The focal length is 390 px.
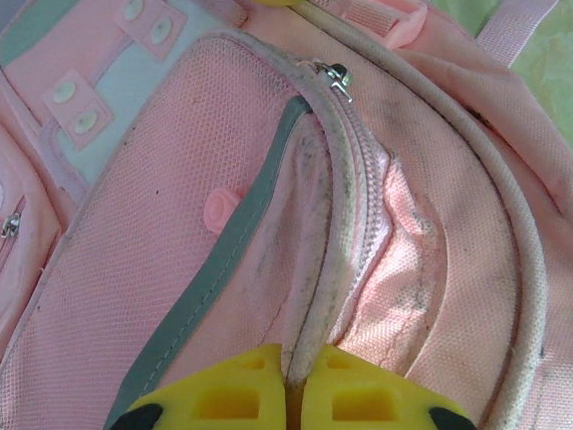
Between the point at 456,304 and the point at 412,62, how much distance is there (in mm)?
101

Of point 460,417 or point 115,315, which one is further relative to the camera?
point 115,315

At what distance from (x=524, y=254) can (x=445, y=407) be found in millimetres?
60

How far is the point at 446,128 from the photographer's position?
12.1 cm

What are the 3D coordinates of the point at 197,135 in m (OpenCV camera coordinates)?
(-0.032, -0.029, 0.142)

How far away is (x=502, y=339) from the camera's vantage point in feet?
0.326

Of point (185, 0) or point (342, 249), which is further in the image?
point (185, 0)

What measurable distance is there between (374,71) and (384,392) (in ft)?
0.344

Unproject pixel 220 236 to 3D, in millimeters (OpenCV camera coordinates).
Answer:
(-20, 7, 121)

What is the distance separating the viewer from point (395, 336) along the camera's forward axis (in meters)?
0.095

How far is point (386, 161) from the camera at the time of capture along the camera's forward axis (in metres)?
0.097

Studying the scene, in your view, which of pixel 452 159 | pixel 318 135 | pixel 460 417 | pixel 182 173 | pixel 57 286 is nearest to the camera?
pixel 460 417

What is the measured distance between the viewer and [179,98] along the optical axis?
15.2 cm

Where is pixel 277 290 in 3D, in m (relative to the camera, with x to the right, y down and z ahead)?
(-0.002, 0.020, 0.104)

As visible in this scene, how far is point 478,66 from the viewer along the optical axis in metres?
0.152

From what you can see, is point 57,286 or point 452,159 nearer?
point 452,159

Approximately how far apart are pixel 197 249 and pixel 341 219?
6.9 cm

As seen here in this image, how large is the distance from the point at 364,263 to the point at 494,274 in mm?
43

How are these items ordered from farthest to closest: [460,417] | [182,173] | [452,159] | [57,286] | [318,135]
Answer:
[57,286] → [182,173] → [452,159] → [318,135] → [460,417]

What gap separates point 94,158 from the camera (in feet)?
0.627

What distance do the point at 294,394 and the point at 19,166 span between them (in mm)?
223

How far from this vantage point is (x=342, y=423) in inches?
2.32

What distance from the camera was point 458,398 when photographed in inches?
3.83
